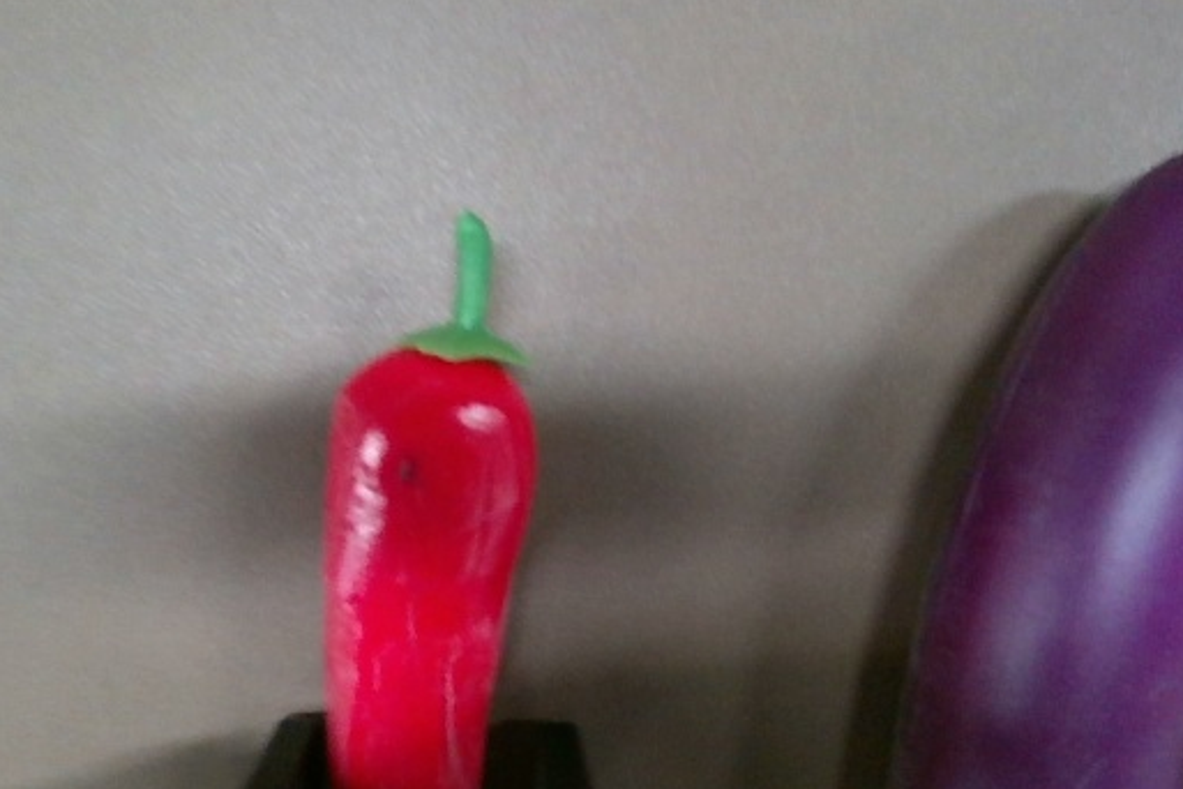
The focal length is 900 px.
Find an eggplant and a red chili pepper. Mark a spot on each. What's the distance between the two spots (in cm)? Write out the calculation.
Eggplant: at (1061, 660), depth ≈ 12.2 cm
Red chili pepper: at (432, 481), depth ≈ 12.1 cm
Difference across the image ≈ 9.0 cm
Depth difference = 12.2 − 12.1 = 0.1 cm
Total distance = √(difference across the image² + depth difference²) = √(9.0² + 0.1²) = 9.0 cm
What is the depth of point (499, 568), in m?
0.128
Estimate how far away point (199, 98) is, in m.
0.139
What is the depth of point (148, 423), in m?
0.144
